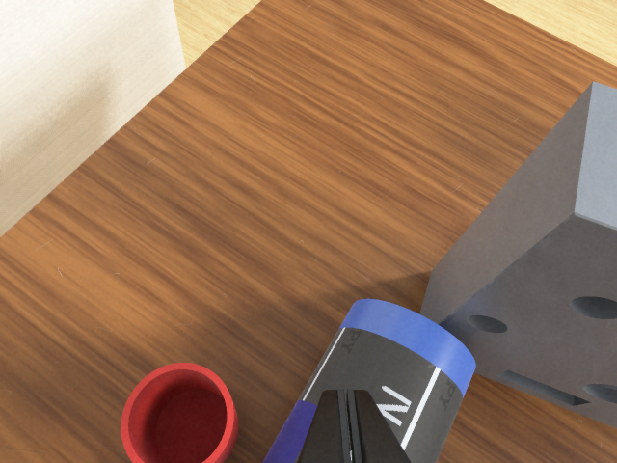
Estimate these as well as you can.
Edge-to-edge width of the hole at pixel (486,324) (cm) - 1.5 cm
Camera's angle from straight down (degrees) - 26°
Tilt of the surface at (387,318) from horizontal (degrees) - 31°
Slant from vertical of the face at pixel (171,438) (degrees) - 90°
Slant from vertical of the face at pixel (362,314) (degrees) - 36°
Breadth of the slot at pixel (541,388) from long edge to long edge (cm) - 1.5 cm
